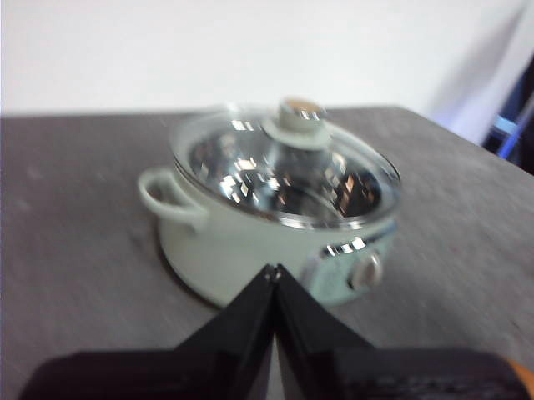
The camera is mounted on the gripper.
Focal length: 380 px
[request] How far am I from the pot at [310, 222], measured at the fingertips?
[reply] 172 mm.
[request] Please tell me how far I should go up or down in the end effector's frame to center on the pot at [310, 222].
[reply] 51 mm down.
